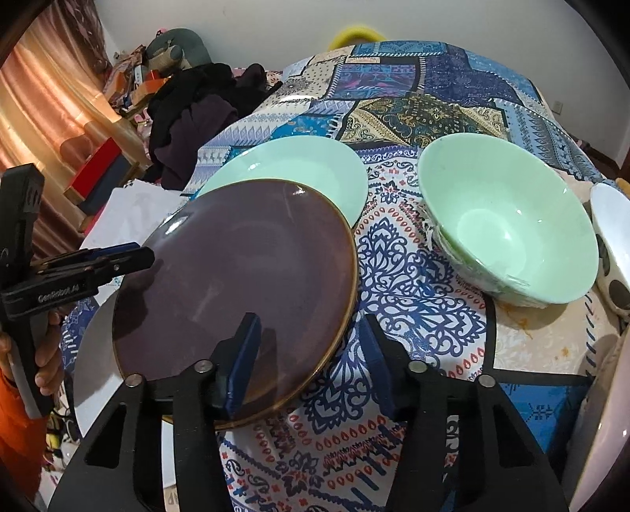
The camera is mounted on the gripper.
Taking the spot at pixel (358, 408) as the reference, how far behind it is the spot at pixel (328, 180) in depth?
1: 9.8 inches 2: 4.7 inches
2: 4.7 inches
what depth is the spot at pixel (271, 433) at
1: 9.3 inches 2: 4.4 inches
2: 4.4 inches
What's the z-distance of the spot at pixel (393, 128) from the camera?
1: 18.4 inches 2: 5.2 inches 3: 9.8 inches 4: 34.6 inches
3: 9.8 inches
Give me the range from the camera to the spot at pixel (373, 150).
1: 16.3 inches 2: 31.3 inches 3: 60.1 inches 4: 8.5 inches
4: 8.5 inches
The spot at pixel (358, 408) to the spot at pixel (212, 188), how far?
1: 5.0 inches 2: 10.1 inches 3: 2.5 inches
2: 10.1 inches
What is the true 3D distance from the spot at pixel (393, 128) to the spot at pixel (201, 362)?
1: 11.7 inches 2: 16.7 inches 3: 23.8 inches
1: 11.7 inches
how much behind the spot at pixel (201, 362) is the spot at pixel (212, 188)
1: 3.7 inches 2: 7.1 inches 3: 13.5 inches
2: 7.1 inches
